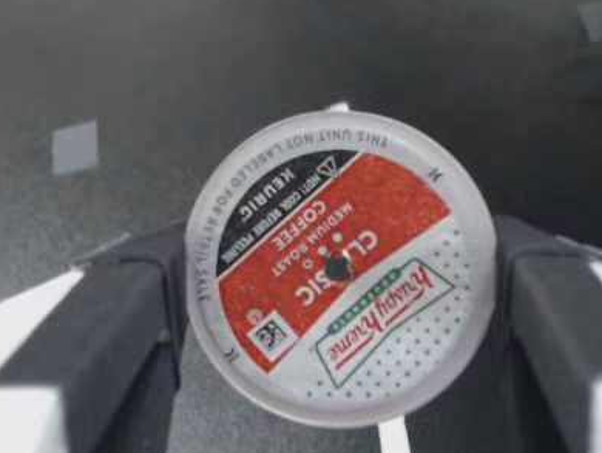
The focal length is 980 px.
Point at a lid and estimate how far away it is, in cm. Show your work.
Position in the image: (341, 232)
Opposite edges: (340, 112), (340, 425)
Size in the image = 425 - 112 = 313 px
True size ~ 3.9 cm
Distance = focal length * true size / size in the image = 980 * 3.9 / 313 = 12.2 cm
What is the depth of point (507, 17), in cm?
38.6
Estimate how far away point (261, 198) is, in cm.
12.4
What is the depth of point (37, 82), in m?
0.419
